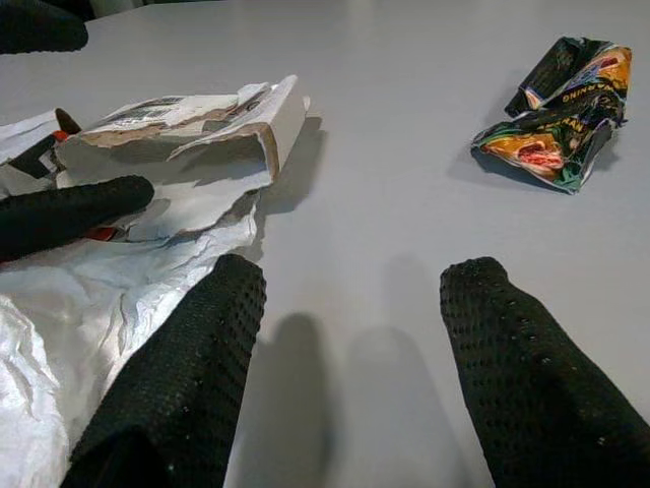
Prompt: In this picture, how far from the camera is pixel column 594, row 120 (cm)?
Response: 15.7 centimetres

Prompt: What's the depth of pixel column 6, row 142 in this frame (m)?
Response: 0.229 metres

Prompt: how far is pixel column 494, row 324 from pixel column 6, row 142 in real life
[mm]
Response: 270 millimetres

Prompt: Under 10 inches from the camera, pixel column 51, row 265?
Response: Yes

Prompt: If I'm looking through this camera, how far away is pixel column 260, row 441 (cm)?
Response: 9.3 centimetres

